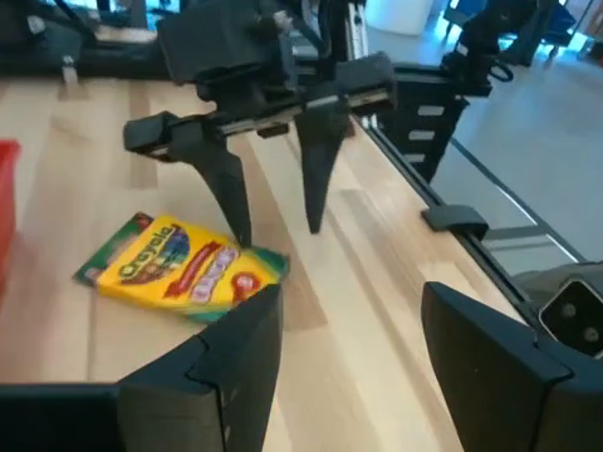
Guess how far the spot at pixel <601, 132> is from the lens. 3121 mm from the camera.
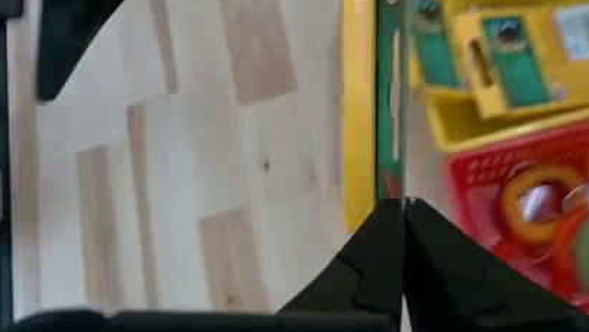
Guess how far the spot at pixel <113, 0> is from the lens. 255 mm from the camera.
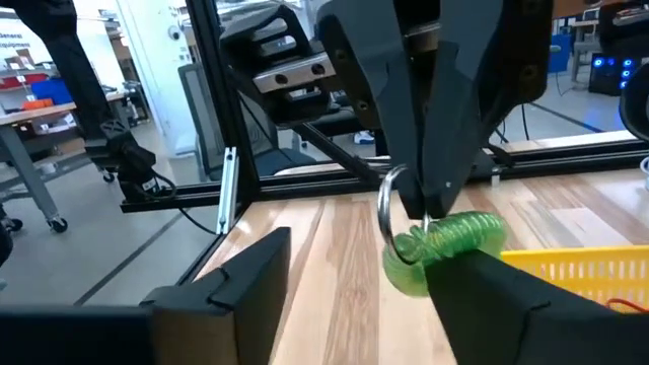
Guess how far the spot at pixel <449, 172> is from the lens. 85 mm from the camera.
